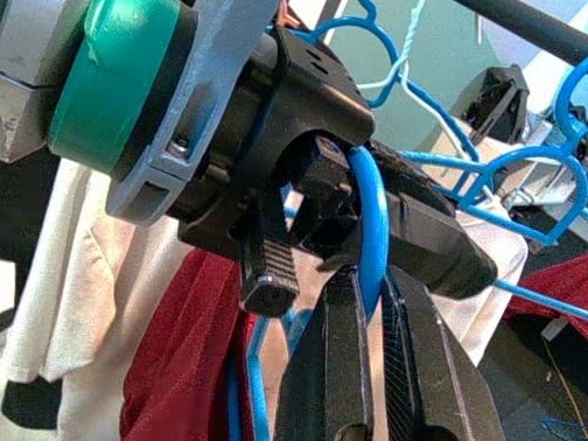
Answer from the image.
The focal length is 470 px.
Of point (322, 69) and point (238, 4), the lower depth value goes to point (238, 4).
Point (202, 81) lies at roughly 10.1cm from the camera.
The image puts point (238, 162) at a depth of 12.3cm.
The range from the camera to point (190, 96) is 10.2cm.
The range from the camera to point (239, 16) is 9.5cm.
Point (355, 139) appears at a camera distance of 12.5cm.
